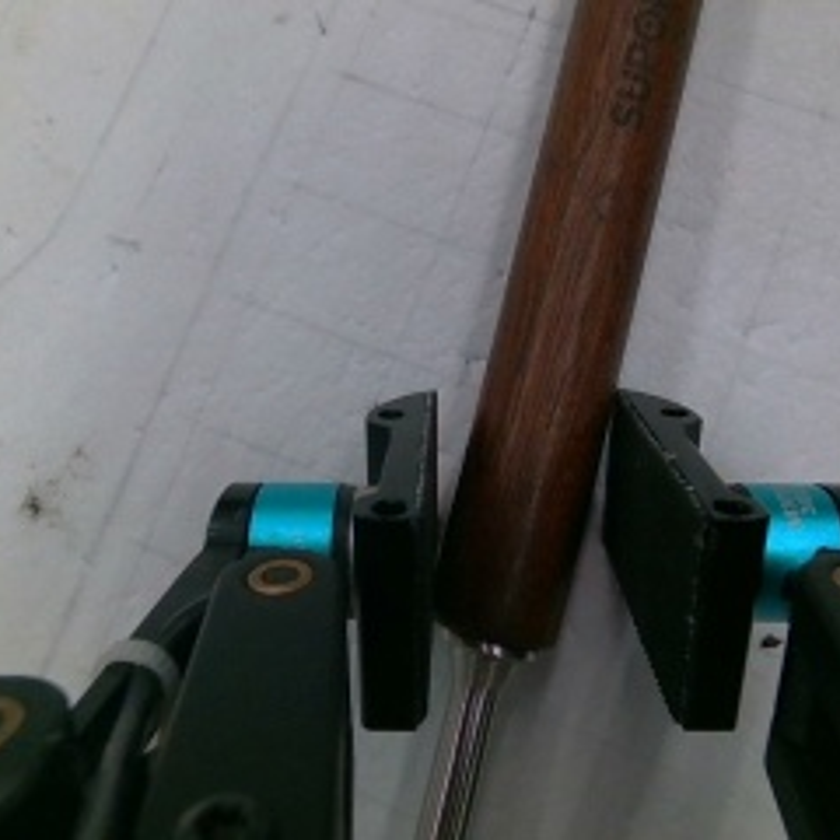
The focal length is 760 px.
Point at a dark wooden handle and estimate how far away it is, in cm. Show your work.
Location: (516, 526)
Edge pixels: (506, 302), (629, 332)
Size in the image = √((629 − 506)² + (332 − 302)²) = 127 px
Real size ≈ 1.5 cm
Depth = focal length × real size ÷ size in the image = 760 × 1.5 ÷ 127 = 9.0 cm
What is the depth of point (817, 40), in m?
0.117
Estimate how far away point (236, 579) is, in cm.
6.7
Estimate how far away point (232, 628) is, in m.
0.061
